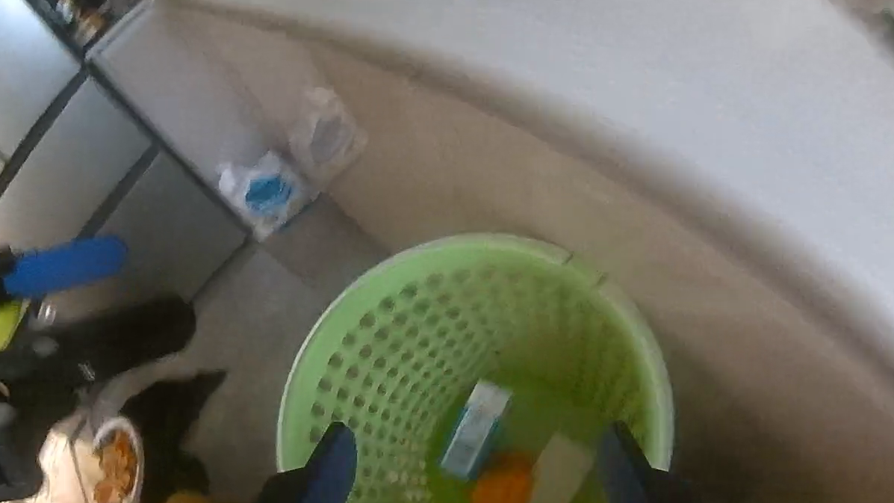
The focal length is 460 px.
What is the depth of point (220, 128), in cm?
114.5
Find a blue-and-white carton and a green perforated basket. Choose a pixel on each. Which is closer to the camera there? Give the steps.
Blue-and-white carton: pixel (477, 426), depth ≈ 47.9 cm
Green perforated basket: pixel (358, 345), depth ≈ 36.9 cm
Depths: 36.9 < 47.9
Closer to the camera: green perforated basket
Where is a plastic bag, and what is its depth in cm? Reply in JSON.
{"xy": [264, 189], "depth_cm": 124.2}
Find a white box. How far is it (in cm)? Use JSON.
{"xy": [559, 474], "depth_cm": 48.1}
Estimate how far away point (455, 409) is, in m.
0.532
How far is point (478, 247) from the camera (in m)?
0.327
